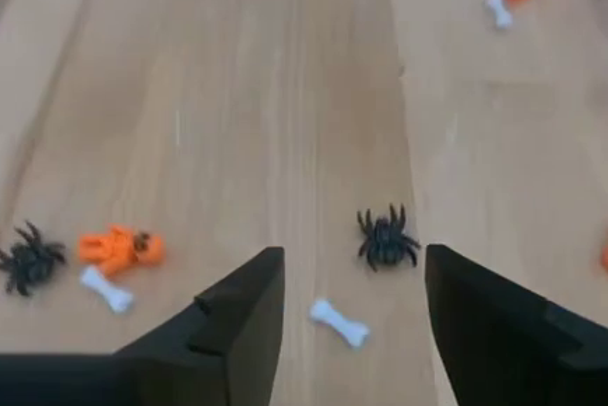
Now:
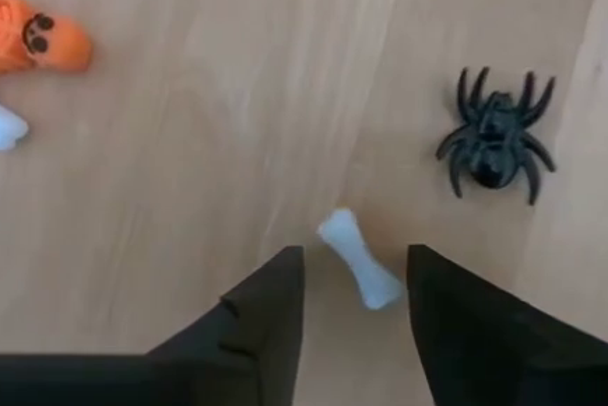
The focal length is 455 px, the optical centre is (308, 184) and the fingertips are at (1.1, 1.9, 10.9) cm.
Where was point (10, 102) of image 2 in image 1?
[122, 286]
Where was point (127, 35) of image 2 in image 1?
[182, 238]
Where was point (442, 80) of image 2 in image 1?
[350, 220]
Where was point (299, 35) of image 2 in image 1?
[272, 214]
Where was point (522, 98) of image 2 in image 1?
[391, 217]
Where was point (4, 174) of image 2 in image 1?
[122, 327]
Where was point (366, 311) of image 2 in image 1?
[352, 350]
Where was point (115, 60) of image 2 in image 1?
[177, 252]
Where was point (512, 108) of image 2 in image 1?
[389, 224]
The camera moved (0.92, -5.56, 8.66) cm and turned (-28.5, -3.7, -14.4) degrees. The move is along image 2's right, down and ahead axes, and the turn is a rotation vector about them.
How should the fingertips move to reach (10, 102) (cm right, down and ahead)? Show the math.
In image 1: (122, 286)
Lens distortion: small
Without the rotation = (122, 286) rotated by (28.5, 3.7, 14.4) degrees = (159, 10)
Disparity in x = 159 - 10 = 149 px
Pixels from centre = 159 - 308 = -149 px
Depth = (focal length * move right - pixels from centre * move ahead) / disparity = (455 * 0.92 - (-149) * 8.66) / 149 = (418.6 - (-1290.34)) / 149 = 1708.94 / 149 = 11.5 cm
Right of the camera = (x - centre x) * depth / focal length = (10 - 308) * 11.5 / 455 = -7.5 cm
Down from the camera = (y - centre y) * depth / focal length = (102 - 184) * 11.5 / 455 = -2.1 cm
From the fingertips = (right, down, depth) - fingertips = (-7.5, -2.1, 11.5) - (1.1, 1.9, 10.9) = (-8.6, -4.0, 0.6) cm
Between the fingers? no
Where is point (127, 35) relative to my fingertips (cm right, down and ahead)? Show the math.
In image 1: (182, 238)
Lens distortion: small
Without the rotation = (182, 238) rotated by (28.5, 3.7, 14.4) degrees = (224, -27)
Disparity in x = 224 - 127 = 97 px
Pixels from centre = 224 - 308 = -84 px
Depth = (focal length * move right - pixels from centre * move ahead) / disparity = (455 * 0.92 - (-84) * 8.66) / 97 = (418.6 - (-727.44)) / 97 = 1146.04 / 97 = 11.8 cm
Right of the camera = (x - centre x) * depth / focal length = (127 - 308) * 11.8 / 455 = -4.7 cm
Down from the camera = (y - centre y) * depth / focal length = (35 - 184) * 11.8 / 455 = -3.9 cm
From the fingertips = (right, down, depth) - fingertips = (-4.7, -3.9, 11.8) - (1.1, 1.9, 10.9) = (-5.8, -5.8, 0.9) cm
Between the fingers? no
